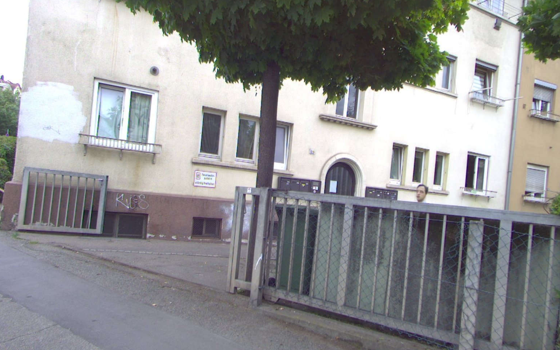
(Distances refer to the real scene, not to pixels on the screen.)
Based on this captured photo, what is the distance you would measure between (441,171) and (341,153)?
4.06 meters

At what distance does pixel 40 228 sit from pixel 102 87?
2889 mm

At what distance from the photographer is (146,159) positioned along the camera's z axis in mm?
7556

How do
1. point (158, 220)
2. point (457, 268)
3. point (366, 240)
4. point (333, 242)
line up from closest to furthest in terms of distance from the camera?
1. point (457, 268)
2. point (366, 240)
3. point (333, 242)
4. point (158, 220)

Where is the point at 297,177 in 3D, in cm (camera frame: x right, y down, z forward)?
(45, 7, 897)

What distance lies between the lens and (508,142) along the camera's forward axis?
1228cm

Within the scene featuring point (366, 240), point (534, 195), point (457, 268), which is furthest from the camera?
point (534, 195)

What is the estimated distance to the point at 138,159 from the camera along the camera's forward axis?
24.6 feet

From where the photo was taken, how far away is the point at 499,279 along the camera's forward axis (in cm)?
285

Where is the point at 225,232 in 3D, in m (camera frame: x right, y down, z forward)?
(-1.24, 1.26, 8.12)

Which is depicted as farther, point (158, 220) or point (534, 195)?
point (534, 195)

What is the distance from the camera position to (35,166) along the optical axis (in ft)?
22.2

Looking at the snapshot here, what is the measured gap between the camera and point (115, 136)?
294 inches

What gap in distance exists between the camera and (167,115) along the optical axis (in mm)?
7747

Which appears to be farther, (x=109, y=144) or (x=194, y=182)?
(x=194, y=182)

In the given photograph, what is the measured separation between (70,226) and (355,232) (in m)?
5.85

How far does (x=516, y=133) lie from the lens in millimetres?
12370

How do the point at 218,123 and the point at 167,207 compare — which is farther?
the point at 218,123

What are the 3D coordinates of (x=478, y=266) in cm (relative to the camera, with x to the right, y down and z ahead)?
(155, 68, 273)

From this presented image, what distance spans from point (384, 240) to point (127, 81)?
6.26 m

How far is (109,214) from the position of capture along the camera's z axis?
748cm

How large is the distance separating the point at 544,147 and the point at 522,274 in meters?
12.9

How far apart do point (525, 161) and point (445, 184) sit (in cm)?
390
